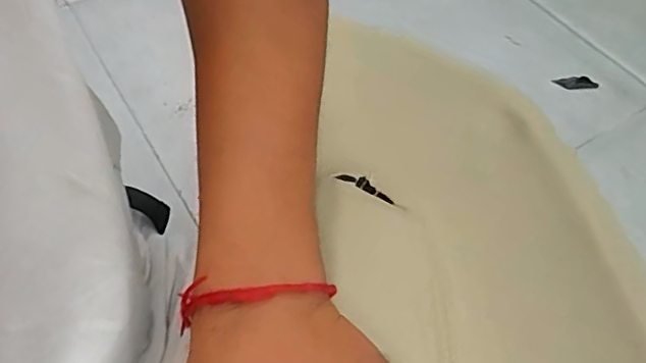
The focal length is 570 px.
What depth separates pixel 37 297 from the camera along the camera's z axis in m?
0.227

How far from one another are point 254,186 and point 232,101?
0.040 metres

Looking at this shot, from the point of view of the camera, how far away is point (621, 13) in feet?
3.783

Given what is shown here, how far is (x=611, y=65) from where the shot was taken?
1002 millimetres

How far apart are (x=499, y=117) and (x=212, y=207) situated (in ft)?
0.991

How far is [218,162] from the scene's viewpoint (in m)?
0.254

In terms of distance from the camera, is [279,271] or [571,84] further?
[571,84]

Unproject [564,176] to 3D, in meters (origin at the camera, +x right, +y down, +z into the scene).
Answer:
(0.178, -0.003, 0.423)

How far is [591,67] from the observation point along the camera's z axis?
99.9 centimetres

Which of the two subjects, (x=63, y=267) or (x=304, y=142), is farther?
(x=304, y=142)

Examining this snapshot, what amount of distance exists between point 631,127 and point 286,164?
0.847 meters

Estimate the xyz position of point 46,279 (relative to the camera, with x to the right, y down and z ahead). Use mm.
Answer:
(-109, 39, 227)

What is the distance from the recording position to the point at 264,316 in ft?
0.776

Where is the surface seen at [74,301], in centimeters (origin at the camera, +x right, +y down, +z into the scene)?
(-10.5, 5.1, 24.3)

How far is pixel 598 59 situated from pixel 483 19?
0.747ft

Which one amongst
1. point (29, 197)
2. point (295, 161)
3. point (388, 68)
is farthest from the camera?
point (388, 68)

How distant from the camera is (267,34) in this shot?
0.879 feet

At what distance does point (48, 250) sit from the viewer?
222 mm

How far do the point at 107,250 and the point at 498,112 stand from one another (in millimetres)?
338

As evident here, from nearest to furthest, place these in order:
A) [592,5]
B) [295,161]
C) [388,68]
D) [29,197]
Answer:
[29,197] < [295,161] < [388,68] < [592,5]

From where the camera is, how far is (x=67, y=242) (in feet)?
0.748

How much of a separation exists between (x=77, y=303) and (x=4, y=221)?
0.058m

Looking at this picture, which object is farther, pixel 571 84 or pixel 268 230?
pixel 571 84
